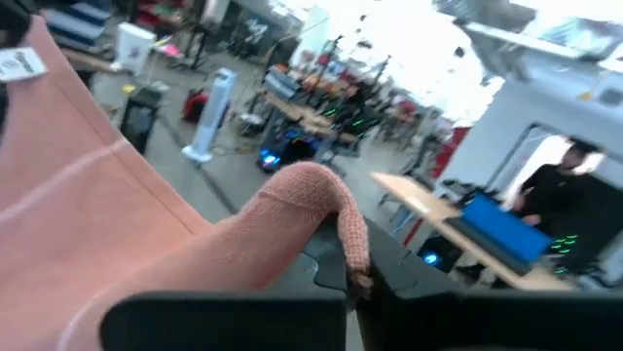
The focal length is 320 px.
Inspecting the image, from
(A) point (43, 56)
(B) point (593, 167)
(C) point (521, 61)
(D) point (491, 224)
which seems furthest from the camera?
(C) point (521, 61)

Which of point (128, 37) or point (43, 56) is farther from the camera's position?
point (128, 37)

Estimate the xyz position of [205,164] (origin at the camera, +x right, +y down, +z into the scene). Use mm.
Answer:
(-977, -112, 2928)

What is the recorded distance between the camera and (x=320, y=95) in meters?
3.86

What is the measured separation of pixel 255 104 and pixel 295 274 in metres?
4.15

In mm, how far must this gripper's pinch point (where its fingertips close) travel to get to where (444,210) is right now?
2748

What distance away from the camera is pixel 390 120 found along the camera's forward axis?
16.164ft

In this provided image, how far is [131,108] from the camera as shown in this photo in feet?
7.55

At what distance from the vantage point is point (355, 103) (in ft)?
12.12

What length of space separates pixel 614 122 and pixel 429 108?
2085 millimetres

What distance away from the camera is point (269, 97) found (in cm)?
345.6

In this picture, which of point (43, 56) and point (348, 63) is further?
point (348, 63)

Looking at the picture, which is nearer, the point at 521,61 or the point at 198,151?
the point at 198,151

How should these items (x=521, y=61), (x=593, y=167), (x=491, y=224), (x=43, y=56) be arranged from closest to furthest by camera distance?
(x=43, y=56) → (x=491, y=224) → (x=593, y=167) → (x=521, y=61)

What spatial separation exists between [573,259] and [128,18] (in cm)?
623.8

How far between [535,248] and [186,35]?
16.600 feet

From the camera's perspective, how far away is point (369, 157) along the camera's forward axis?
15.592 feet

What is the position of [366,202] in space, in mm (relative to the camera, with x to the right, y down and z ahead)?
(689, 322, 3936)

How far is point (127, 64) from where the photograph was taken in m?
3.76

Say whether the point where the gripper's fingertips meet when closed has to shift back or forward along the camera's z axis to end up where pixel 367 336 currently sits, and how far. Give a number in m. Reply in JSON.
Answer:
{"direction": "back", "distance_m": 0.033}

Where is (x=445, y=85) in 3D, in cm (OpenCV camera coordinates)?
(197.8, -134.0, 463.2)

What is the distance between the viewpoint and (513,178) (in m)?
3.73

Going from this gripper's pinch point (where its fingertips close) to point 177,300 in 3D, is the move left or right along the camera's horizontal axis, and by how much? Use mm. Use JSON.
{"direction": "left", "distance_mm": 25}

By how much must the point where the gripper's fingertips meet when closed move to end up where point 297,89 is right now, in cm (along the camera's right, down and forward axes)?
(-16.1, -96.8, 333.8)

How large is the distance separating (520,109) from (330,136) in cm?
266.2

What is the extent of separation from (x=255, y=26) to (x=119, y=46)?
6.358ft

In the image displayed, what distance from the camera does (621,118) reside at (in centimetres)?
349.8
